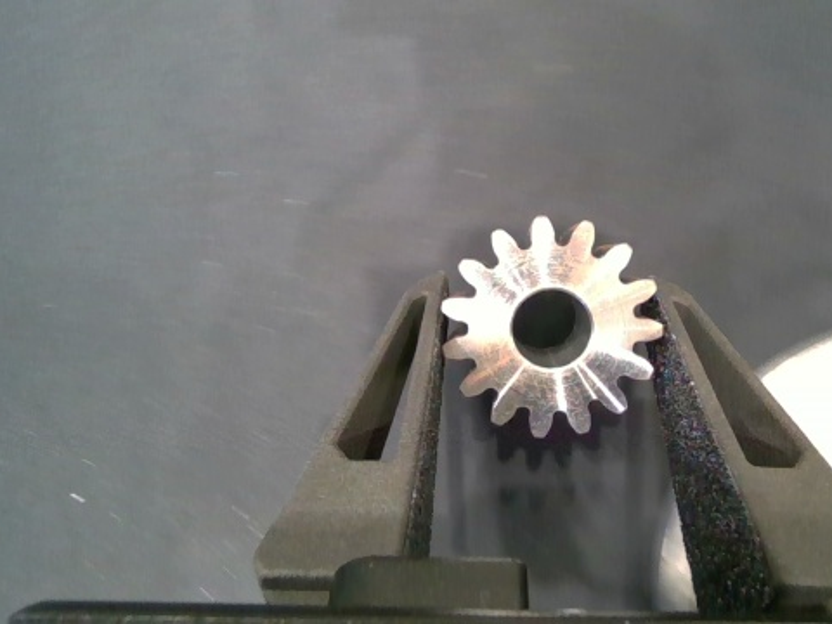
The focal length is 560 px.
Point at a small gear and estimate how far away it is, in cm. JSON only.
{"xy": [560, 347], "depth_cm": 12.5}
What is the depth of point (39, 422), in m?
0.143
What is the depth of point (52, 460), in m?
0.144
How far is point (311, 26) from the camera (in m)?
0.139
